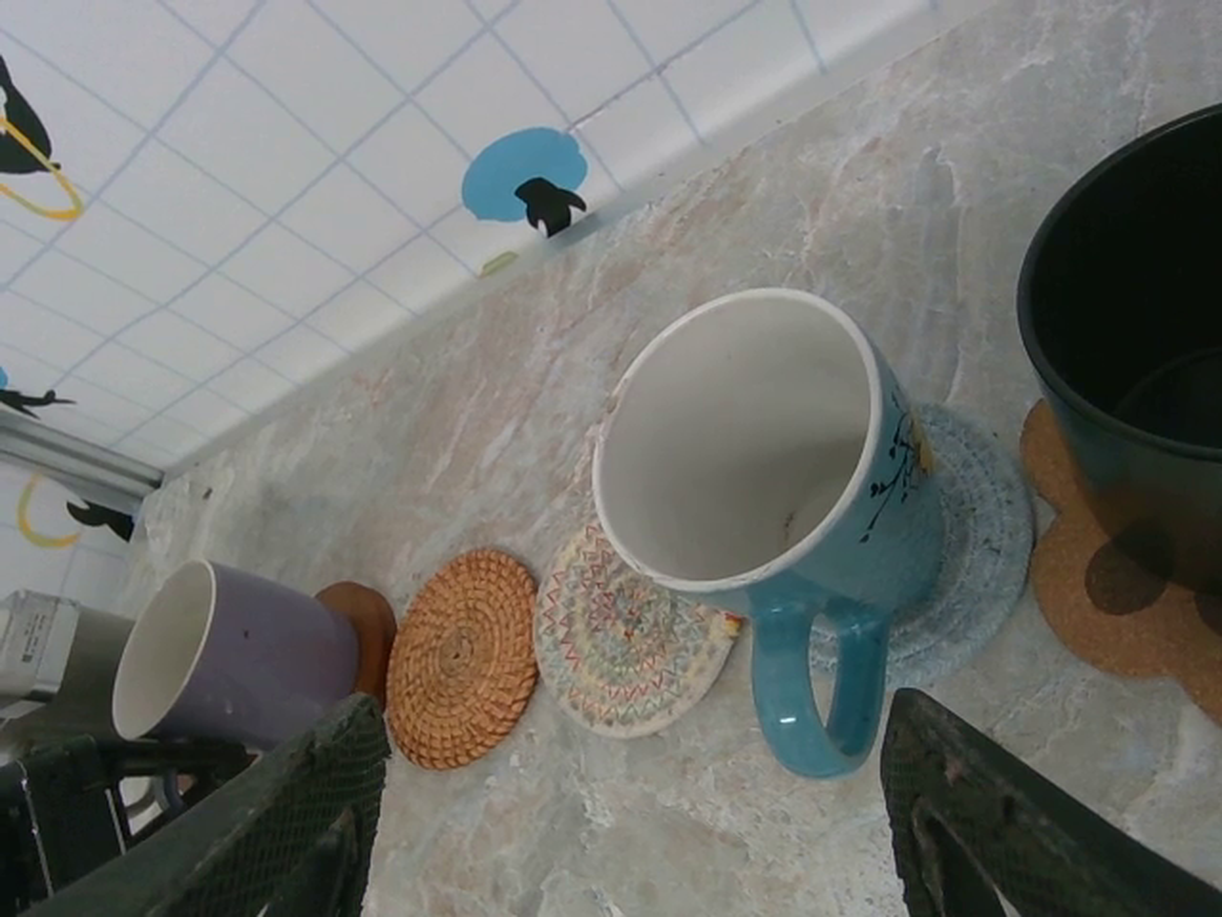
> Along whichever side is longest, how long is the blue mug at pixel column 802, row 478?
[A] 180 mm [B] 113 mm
B
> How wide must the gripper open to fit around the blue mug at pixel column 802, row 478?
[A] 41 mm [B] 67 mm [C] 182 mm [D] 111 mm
B
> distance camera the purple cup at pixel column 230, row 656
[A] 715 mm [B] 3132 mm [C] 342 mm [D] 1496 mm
C
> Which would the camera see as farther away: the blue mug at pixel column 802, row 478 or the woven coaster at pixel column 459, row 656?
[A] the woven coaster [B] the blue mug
A
